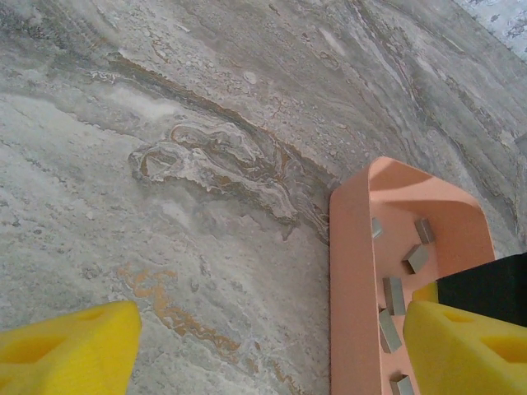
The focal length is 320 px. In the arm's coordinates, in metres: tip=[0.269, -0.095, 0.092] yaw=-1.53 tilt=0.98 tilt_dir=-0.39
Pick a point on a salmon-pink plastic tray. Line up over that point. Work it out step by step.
Salmon-pink plastic tray: pixel (392, 192)
Spot straight below the gripper: (186, 326)
Error right in the image: about 0.148 m
Error up in the image: about 0.098 m
Image right, in the arm's axes = (cos(yaw), sin(yaw)) = (cos(-1.53), sin(-1.53)) = (0.041, -0.999)
Image up, in the arm's axes = (-sin(yaw), cos(yaw)) = (0.999, 0.041)
Move = error right * image right + error up * image up = 0.148 * (0.041, -0.999) + 0.098 * (0.999, 0.041) = (0.104, -0.144) m
New position = tip + move = (0.269, -0.095) + (0.104, -0.144) = (0.373, -0.239) m
Length of the move = sqrt(0.104^2 + (-0.144)^2) = 0.178 m
Already lined up (within 0.02 m)? 0.178 >= 0.02, so no
